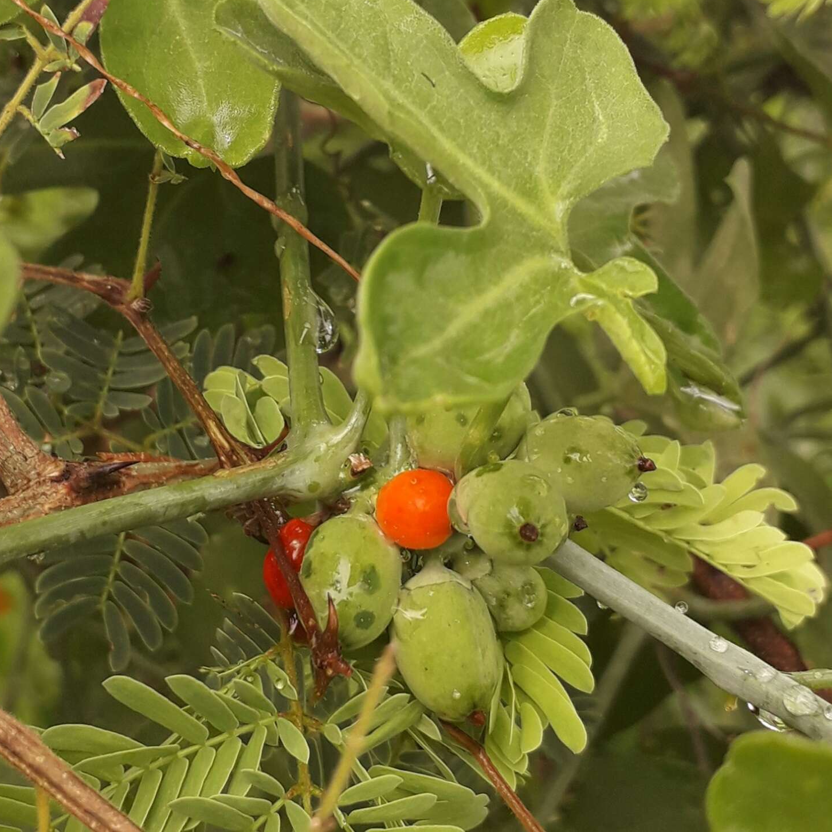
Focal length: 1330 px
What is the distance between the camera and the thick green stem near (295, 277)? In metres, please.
0.167 m
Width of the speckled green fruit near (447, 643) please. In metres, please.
0.011 m
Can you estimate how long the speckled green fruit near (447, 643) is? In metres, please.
0.017 m
